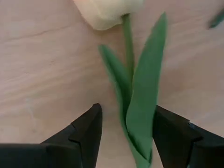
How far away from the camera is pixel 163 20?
0.10m

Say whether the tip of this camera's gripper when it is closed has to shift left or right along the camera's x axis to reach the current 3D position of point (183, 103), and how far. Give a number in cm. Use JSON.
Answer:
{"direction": "right", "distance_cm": 4.5}

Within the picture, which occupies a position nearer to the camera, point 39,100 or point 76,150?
point 76,150

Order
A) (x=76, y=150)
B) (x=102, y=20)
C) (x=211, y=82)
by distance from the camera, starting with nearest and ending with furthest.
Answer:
(x=76, y=150), (x=102, y=20), (x=211, y=82)

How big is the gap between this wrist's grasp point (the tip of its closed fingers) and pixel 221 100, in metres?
0.07

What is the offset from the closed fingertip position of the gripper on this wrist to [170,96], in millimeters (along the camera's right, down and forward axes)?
(35, -11, 2)

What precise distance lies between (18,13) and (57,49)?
1.26 inches

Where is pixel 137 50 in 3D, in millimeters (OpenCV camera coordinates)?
(18, -22, 104)

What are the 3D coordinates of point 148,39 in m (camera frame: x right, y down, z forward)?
(0.024, -0.029, 0.101)

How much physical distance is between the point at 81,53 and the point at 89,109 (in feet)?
0.13

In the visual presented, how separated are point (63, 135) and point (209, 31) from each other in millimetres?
112

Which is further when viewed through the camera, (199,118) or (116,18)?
(199,118)

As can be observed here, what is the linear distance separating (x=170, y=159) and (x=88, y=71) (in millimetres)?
71

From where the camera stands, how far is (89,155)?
0.07 metres

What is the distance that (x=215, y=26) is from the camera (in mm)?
104

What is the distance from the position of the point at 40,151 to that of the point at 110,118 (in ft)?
0.26

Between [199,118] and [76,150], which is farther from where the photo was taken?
[199,118]

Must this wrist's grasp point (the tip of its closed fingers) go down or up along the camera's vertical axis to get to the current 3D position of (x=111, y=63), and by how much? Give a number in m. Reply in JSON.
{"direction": "up", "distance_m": 0.034}

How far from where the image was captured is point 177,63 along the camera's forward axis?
10.7 cm

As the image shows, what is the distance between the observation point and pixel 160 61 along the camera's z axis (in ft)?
0.33

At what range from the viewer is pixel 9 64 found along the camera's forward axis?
0.10 metres

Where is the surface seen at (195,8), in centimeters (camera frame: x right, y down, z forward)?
(5.6, -5.0, 10.1)

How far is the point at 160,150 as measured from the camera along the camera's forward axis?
3.34 inches

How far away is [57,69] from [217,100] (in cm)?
12.0

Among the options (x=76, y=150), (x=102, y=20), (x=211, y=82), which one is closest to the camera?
(x=76, y=150)

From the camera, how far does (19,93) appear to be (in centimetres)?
10.4

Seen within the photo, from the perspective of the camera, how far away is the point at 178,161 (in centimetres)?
6.6
